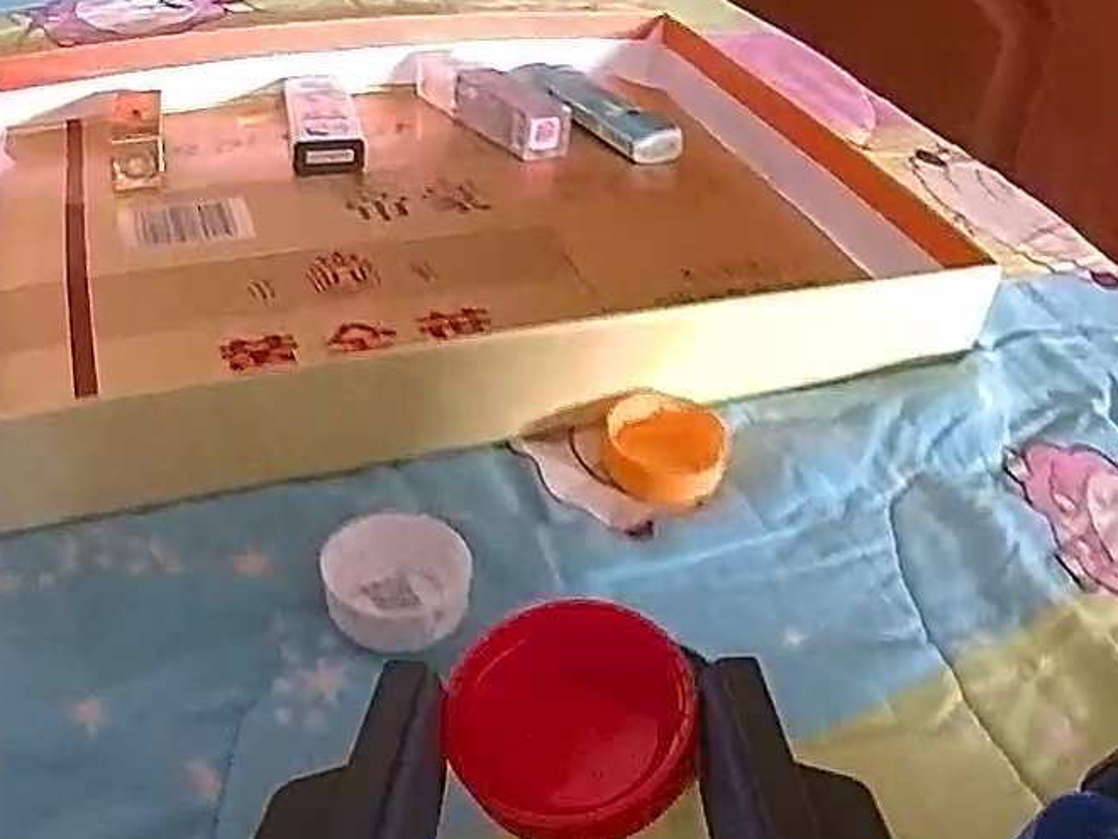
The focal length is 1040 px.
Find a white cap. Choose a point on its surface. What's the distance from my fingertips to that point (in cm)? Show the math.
Where the fingertips would meet: at (575, 691), depth ~ 13.1 cm
White cap: at (393, 570), depth ~ 20.6 cm
Forward = object depth - fingertip depth = 20.6 - 13.1 = 7.5 cm
Right of the fingertips ~ -3.7 cm
Down from the fingertips ~ -0.5 cm
Distance = sqrt(forward**2 + right**2 + down**2) = sqrt(7.5**2 + (-3.7)**2 + (-0.5)**2) = 8.4 cm
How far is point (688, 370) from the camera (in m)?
0.269
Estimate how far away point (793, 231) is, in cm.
36.4
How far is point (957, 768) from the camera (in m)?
0.197
